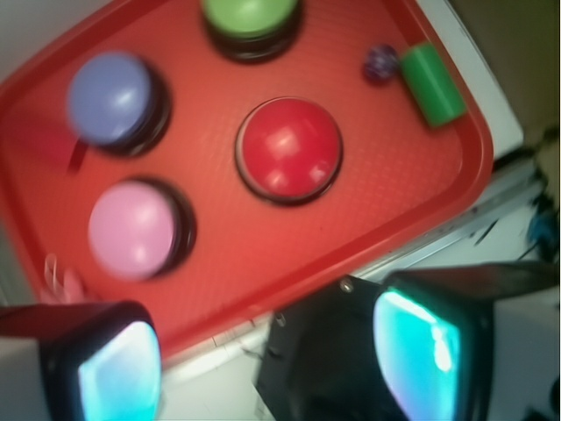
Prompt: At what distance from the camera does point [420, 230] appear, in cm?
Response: approx. 23.0 cm

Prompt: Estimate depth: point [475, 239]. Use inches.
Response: approx. 9.6 in

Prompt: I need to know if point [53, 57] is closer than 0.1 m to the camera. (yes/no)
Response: no

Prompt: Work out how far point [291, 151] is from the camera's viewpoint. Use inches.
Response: approx. 8.3 in

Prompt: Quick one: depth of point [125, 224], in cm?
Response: approx. 22.1 cm

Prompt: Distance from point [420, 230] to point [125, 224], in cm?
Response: approx. 23.4 cm

